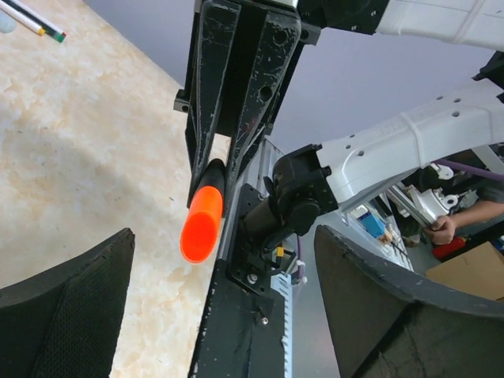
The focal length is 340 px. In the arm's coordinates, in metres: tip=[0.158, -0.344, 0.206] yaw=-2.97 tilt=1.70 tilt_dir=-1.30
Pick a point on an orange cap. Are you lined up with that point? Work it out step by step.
Orange cap: pixel (202, 221)
Spot straight below the gripper: (63, 374)
Offset right in the picture ≈ -0.012 m, ignoring height (the point only appears right of the landing spot because of the viewpoint)
Offset up in the picture ≈ 0.001 m
Picture right, in the arm's axes = (cos(yaw), sin(yaw)) = (cos(-2.97), sin(-2.97)) = (-0.985, -0.171)
Picture up, in the arm's axes = (-sin(yaw), cos(yaw)) = (0.171, -0.985)
Move = offset right × picture right + offset up × picture up = -0.012 × (-0.985, -0.171) + 0.001 × (0.171, -0.985) = (0.012, 0.001) m
Target = tip + move = (0.158, -0.344) + (0.012, 0.001) = (0.170, -0.343) m
Distance to move = √(0.012² + 0.001²) = 0.012 m
Lined up (within 0.02 m)? 0.012 < 0.02, so yes
